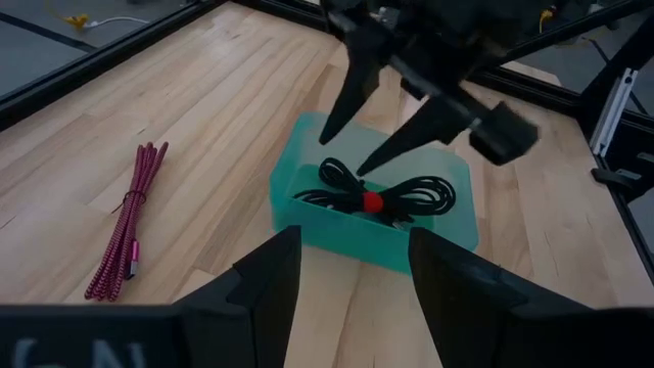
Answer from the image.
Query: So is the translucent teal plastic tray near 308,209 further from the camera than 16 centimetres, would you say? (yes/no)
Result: Yes.
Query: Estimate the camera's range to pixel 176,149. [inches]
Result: It's 14.5 inches away.
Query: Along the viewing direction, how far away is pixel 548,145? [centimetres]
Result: Its depth is about 54.2 centimetres.
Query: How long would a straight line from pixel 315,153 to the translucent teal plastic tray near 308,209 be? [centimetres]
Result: I'd say 12.7 centimetres.
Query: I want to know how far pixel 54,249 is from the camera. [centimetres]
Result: It's roughly 26.8 centimetres from the lens.
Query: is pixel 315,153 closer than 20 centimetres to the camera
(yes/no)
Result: No.
